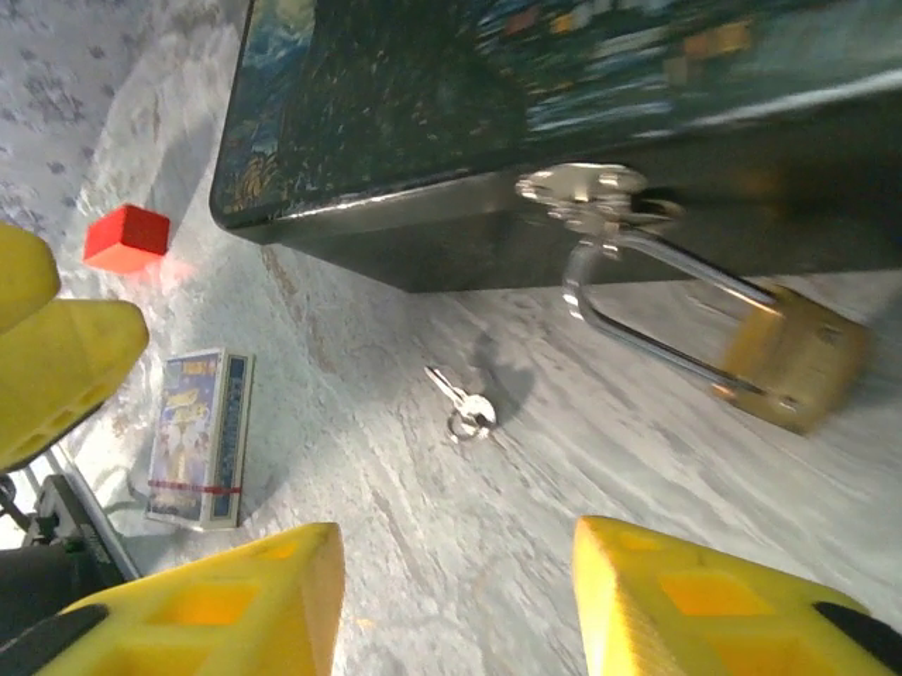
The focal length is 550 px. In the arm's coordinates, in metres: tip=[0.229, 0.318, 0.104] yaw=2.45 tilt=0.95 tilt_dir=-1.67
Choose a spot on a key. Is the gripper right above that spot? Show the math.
Key: at (471, 421)
Where the gripper would land: (640, 528)
Offset right in the picture ≈ -0.057 m
Offset up in the picture ≈ 0.036 m
Picture right, in the arm's axes = (cos(yaw), sin(yaw)) = (cos(2.45), sin(2.45)) = (-0.770, 0.638)
Picture up, in the arm's axes = (-sin(yaw), cos(yaw)) = (-0.638, -0.770)
Move = offset right × picture right + offset up × picture up = -0.057 × (-0.770, 0.638) + 0.036 × (-0.638, -0.770) = (0.021, -0.064) m
New position = tip + move = (0.229, 0.318) + (0.021, -0.064) = (0.250, 0.254) m
Length of the move = √(0.021² + (-0.064)²) = 0.067 m
Lined up (within 0.02 m)? 0.067 ≥ 0.02, so no
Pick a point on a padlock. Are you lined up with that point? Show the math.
Padlock: at (794, 359)
Where the gripper would land: (640, 528)
Offset right in the picture ≈ 0.047 m
Offset up in the picture ≈ 0.037 m
Picture right, in the arm's axes = (cos(yaw), sin(yaw)) = (cos(2.45), sin(2.45)) = (-0.770, 0.638)
Picture up, in the arm's axes = (-sin(yaw), cos(yaw)) = (-0.638, -0.770)
Move = offset right × picture right + offset up × picture up = 0.047 × (-0.770, 0.638) + 0.037 × (-0.638, -0.770) = (-0.060, 0.001) m
New position = tip + move = (0.229, 0.318) + (-0.060, 0.001) = (0.169, 0.319) m
Length of the move = √((-0.060)² + 0.001²) = 0.060 m
Lined up (within 0.02 m)? 0.060 ≥ 0.02, so no
